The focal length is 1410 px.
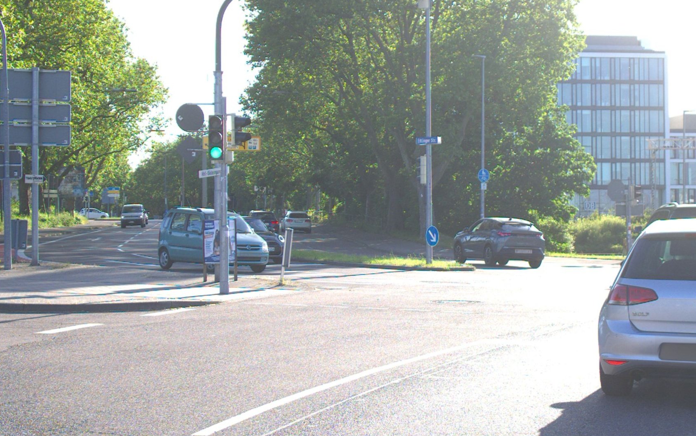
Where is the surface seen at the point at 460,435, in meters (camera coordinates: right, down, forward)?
(0.74, 1.43, 9.35)

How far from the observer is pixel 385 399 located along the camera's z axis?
10937 millimetres

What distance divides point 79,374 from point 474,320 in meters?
7.47

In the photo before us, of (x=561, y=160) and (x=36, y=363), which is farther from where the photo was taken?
(x=561, y=160)

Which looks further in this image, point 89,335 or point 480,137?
point 480,137

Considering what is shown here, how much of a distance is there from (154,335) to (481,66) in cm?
4891

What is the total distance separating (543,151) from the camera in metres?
70.6

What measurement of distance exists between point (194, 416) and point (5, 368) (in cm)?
395

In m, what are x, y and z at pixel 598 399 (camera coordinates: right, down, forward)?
(2.00, 1.43, 11.25)

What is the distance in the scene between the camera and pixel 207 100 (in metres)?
28.7

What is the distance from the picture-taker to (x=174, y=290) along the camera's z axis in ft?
81.1

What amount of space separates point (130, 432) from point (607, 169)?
2508 inches

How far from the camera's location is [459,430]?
373 inches

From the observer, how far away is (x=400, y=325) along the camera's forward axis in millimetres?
18094

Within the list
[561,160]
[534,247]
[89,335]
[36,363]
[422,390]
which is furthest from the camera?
[561,160]

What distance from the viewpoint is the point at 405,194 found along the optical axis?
79.2m

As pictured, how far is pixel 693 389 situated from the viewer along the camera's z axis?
10.5 meters

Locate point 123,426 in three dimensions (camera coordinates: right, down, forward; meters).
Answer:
(-1.52, 1.41, 9.55)

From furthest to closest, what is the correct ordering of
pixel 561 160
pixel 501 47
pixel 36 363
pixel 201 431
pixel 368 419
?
pixel 561 160 → pixel 501 47 → pixel 36 363 → pixel 368 419 → pixel 201 431

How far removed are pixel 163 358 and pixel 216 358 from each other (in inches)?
20.6

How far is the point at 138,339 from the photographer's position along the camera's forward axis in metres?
15.9

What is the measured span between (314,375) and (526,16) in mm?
54828

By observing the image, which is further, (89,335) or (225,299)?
(225,299)
